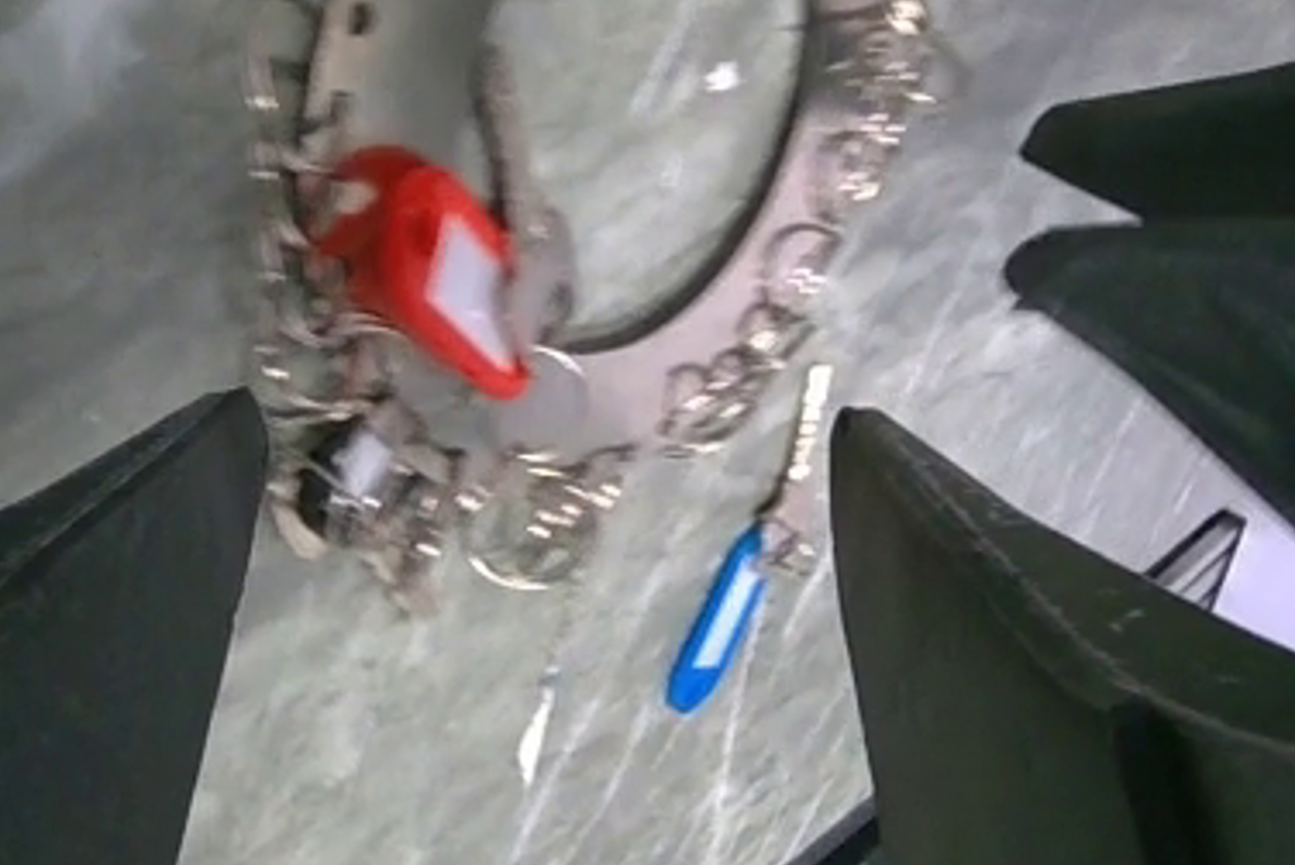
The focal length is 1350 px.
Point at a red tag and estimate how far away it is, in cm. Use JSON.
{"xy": [425, 253], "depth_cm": 18.2}
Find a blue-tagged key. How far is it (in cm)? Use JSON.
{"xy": [769, 549], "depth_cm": 31.8}
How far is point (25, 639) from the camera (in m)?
0.089
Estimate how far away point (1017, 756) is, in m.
0.080
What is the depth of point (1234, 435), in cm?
24.5
